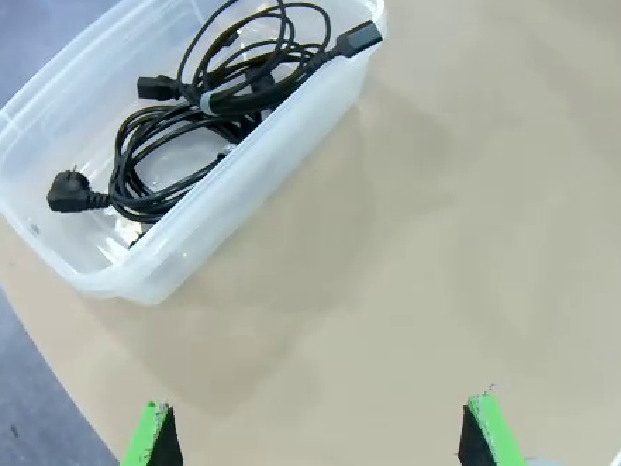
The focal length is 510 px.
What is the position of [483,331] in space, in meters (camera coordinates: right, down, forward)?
(0.139, 0.078, 0.389)

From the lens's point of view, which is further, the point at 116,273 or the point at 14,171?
the point at 14,171

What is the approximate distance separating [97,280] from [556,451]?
0.361 m

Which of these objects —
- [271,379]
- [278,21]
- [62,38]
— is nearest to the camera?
[271,379]

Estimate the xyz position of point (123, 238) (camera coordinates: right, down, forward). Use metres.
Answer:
(-0.164, 0.003, 0.428)

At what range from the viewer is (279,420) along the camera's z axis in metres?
0.371

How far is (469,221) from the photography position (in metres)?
0.429

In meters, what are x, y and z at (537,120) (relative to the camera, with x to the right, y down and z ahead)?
(0.225, -0.116, 0.469)

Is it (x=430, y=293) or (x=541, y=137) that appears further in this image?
(x=541, y=137)

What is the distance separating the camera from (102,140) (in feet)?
1.519

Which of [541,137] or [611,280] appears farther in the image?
[541,137]

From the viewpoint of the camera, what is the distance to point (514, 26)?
1.720 feet

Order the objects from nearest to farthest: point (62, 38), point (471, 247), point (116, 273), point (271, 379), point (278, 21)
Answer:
point (116, 273), point (271, 379), point (471, 247), point (278, 21), point (62, 38)

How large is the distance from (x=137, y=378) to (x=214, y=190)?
0.174 meters

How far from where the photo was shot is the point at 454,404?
1.205ft

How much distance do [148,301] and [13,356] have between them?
123.7 cm

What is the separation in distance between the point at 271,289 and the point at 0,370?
4.349ft

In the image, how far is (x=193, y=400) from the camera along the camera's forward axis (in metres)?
0.380

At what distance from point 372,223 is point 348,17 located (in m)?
0.182

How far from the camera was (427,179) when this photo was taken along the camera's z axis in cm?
44.7

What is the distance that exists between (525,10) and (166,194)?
461 mm

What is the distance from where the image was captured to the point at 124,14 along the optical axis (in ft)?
1.367

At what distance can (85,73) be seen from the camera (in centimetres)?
41.6
